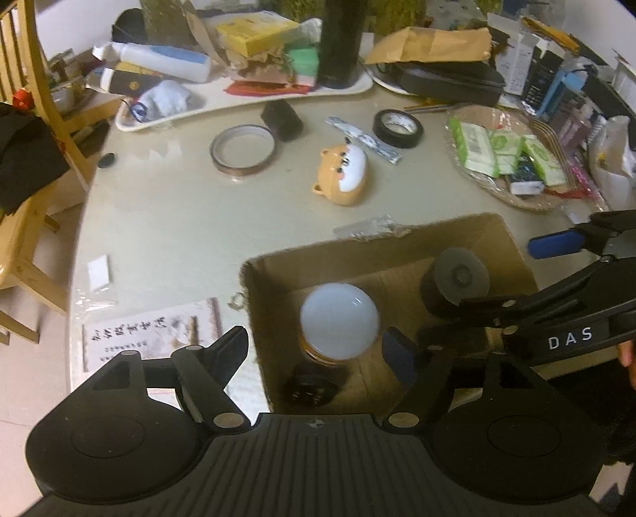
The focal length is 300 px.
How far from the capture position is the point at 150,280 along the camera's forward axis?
0.865ft

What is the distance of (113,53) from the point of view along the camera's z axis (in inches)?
11.78

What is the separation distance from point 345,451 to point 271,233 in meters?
0.259

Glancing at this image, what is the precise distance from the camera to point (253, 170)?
1.070 ft

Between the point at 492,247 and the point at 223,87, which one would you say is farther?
the point at 223,87

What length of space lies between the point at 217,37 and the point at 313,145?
0.812 feet

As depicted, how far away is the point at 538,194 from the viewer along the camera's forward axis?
0.333m

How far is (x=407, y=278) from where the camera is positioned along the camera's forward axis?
10.79 inches

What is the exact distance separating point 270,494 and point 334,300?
0.161 metres

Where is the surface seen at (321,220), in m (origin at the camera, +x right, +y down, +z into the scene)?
(0.006, -0.047, 0.306)

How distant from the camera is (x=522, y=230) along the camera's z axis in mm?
321

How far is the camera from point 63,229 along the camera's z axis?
0.772 meters

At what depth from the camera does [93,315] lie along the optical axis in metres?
0.239

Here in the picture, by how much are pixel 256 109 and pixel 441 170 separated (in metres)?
0.273

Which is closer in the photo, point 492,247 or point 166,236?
point 492,247

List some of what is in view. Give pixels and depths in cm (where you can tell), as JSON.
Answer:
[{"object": "grey-faced roll", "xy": [457, 278], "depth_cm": 23.6}, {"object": "black tape roll", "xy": [398, 127], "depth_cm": 39.0}, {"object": "brown tape ring", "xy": [242, 149]}, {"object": "cardboard box", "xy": [357, 246], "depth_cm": 22.0}, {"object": "white tray", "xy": [247, 101], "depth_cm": 37.3}, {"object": "printed sheet", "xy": [146, 334], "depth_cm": 23.9}]

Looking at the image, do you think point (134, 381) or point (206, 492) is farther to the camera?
point (134, 381)

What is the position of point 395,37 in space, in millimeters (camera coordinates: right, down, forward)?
(127, -360, 353)
